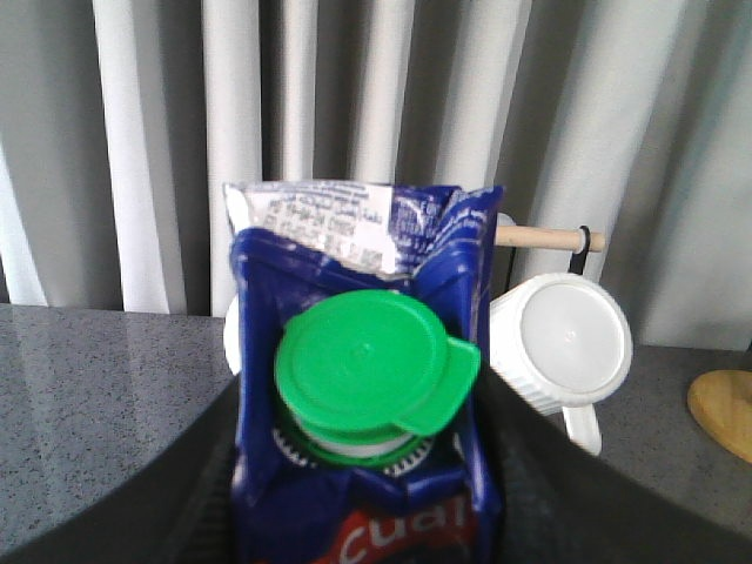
* **the green cap est. width (centimeters):** 3.2
* **distance camera to the green cap (centimeters):** 8.9
